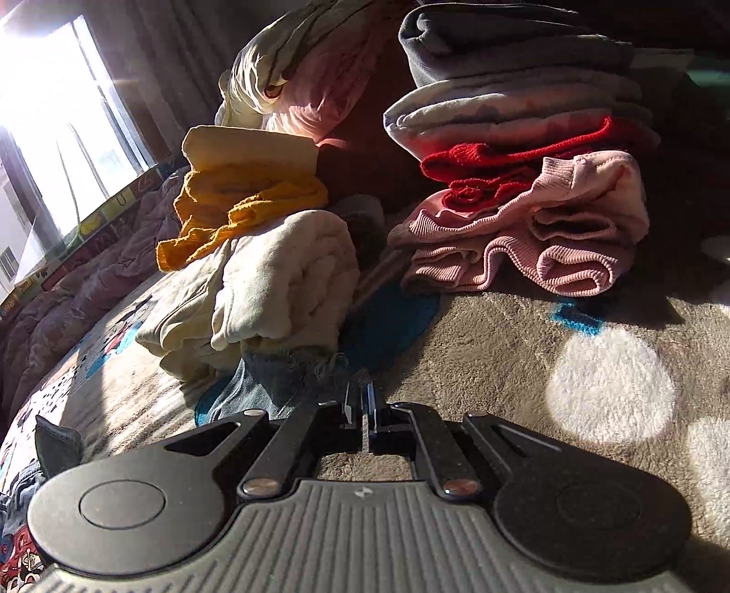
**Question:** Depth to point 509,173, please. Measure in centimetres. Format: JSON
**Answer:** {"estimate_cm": 21.2}

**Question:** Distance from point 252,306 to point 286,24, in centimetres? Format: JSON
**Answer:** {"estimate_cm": 54.3}

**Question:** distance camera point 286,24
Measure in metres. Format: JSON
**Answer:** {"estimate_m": 0.431}

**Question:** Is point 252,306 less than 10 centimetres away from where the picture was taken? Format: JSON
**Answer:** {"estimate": false}

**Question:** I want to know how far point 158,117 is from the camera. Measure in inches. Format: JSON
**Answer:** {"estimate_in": 50.0}

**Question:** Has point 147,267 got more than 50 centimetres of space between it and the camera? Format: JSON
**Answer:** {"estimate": true}

